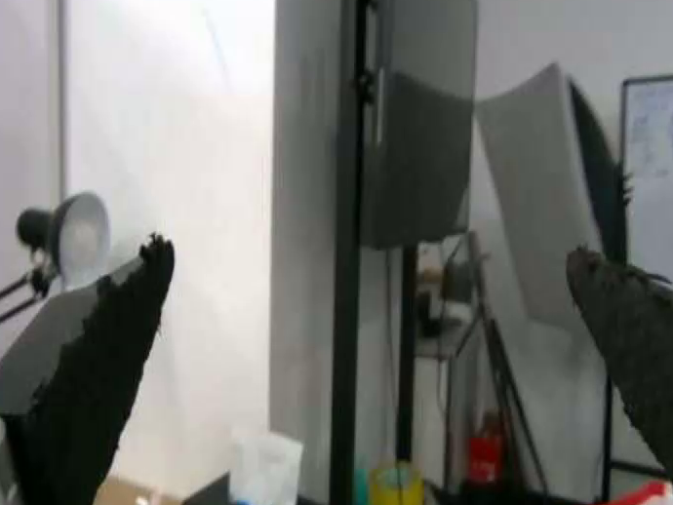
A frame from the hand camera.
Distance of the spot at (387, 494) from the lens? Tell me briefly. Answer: 1.03 m.
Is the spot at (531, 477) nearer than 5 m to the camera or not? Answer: yes
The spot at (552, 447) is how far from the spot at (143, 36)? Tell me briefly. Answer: About 3.01 m, straight-line.
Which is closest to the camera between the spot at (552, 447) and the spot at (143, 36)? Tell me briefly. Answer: The spot at (143, 36), I think.
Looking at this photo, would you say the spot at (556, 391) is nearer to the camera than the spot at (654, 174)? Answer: no
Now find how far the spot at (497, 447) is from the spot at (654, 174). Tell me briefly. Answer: 1.37 m or so.
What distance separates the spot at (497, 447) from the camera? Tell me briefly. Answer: The depth is 2.71 m.
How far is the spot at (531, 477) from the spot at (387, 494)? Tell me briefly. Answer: My estimate is 2.31 m.
